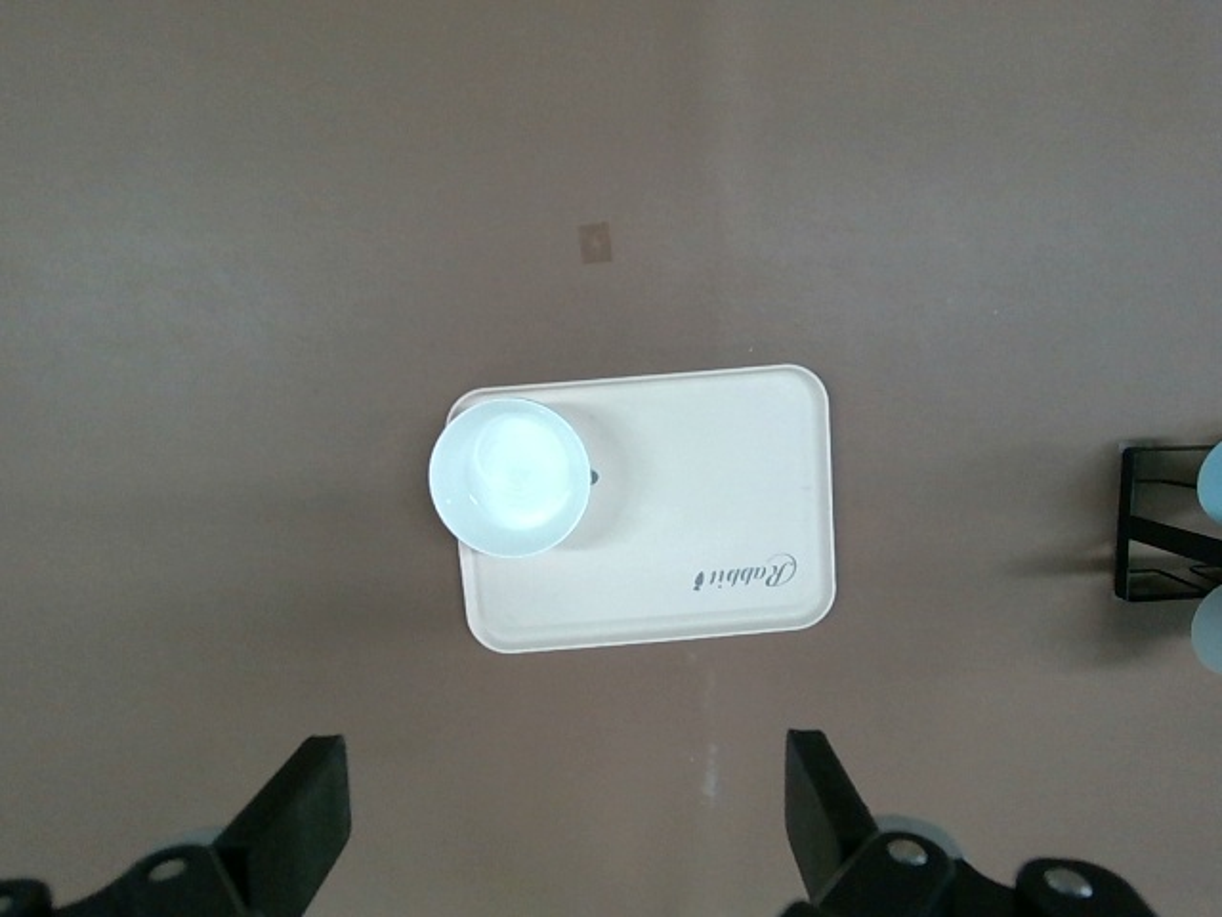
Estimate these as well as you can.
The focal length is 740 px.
What does the white bowl @ <510, 463> measure across?
To grasp the white bowl @ <510, 463>, the gripper must open about 11.9 cm.

The white bowl @ <510, 463> is how far from the camera?
In camera coordinates, the white bowl @ <510, 463> has a depth of 58.7 cm.

